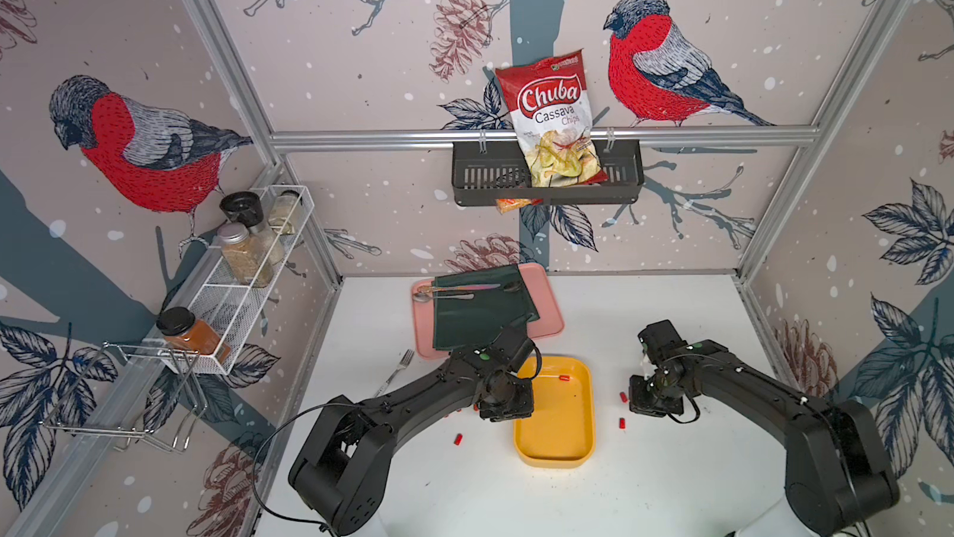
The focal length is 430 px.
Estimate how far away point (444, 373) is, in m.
0.597
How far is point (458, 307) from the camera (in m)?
1.163
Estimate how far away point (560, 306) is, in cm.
116.1
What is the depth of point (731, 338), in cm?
109.6
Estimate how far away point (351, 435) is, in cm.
51.1
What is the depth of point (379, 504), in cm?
49.5
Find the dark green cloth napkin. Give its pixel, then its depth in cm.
(455, 320), 112.2 cm
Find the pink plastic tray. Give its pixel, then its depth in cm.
(549, 322), 111.1 cm
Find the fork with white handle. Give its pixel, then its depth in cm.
(405, 361), 105.2 cm
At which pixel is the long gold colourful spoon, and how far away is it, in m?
(424, 287), 1.204 m
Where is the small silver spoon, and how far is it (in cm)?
(420, 296), 116.3 cm
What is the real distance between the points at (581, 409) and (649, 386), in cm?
20.5
